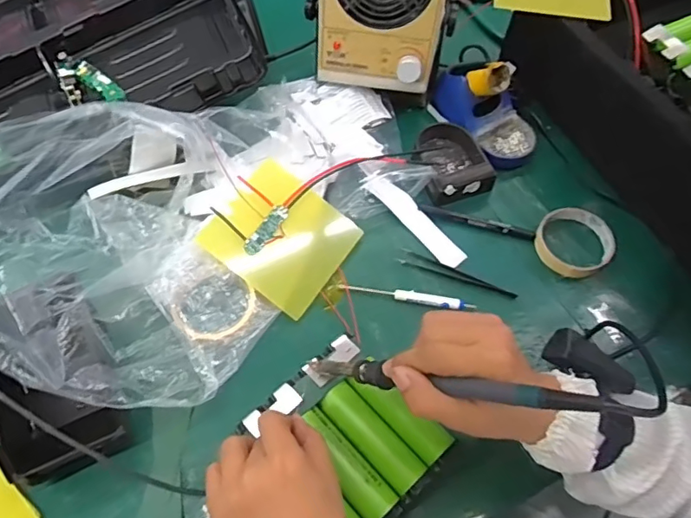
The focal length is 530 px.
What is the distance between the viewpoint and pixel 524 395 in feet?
1.088

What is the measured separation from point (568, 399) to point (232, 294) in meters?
0.344

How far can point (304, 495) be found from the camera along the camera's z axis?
1.147 ft

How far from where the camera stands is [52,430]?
41.3 cm

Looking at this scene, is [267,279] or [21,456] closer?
[21,456]

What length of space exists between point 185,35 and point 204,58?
0.047 m

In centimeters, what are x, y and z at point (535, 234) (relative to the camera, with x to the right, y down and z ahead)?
(21.4, -2.8, 61.6)

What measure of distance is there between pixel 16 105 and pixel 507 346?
63.6 cm

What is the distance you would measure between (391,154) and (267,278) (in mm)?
223

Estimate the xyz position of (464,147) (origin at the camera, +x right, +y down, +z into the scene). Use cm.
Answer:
(14.7, -13.9, 67.3)

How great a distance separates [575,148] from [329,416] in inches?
18.41

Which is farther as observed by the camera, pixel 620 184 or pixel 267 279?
pixel 620 184

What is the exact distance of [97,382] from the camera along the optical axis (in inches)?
17.59

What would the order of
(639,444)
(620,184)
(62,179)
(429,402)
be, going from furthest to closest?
(620,184), (62,179), (639,444), (429,402)

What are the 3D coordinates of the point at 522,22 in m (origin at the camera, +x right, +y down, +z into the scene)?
(0.220, -0.294, 0.679)

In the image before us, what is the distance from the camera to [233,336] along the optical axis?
52.7 centimetres

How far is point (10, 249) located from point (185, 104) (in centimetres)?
23.3

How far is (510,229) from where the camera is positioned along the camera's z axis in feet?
2.049

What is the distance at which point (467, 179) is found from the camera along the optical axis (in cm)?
62.7

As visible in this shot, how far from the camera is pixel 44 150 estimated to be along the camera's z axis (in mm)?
491

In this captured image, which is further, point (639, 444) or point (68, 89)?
point (68, 89)

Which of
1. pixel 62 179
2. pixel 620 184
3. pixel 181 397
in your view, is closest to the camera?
pixel 181 397

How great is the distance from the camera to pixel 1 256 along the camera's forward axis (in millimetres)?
493
